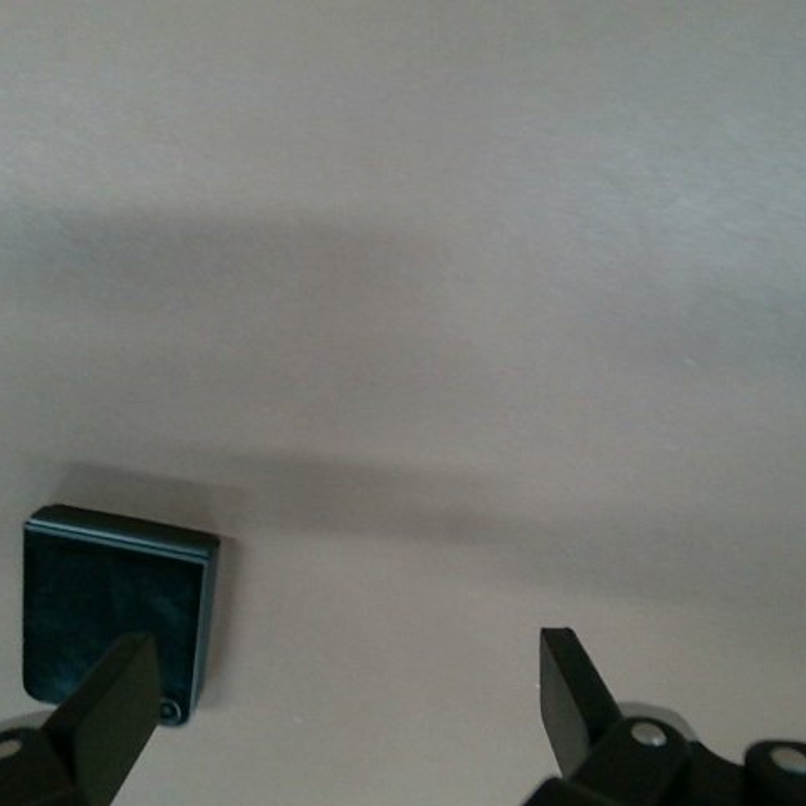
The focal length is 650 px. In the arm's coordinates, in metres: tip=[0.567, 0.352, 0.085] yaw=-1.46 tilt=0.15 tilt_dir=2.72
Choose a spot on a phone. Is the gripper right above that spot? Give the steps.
Phone: pixel (118, 607)
Spot straight below the gripper: (379, 505)
Gap right in the picture ≈ -0.101 m
Gap up in the picture ≈ -0.037 m
Picture right, in the arm's axes = (cos(yaw), sin(yaw)) = (cos(-1.46), sin(-1.46)) = (0.111, -0.994)
Picture up, in the arm's axes = (-sin(yaw), cos(yaw)) = (0.994, 0.111)
Move = gap right × picture right + gap up × picture up = -0.101 × (0.111, -0.994) + (-0.037) × (0.994, 0.111) = (-0.048, 0.096) m
Goal = tip + move = (0.567, 0.352) + (-0.048, 0.096) = (0.519, 0.448) m
Length of the move = √((-0.048)² + 0.096²) = 0.107 m
Lined up (within 0.02 m)? 0.107 ≥ 0.02, so no
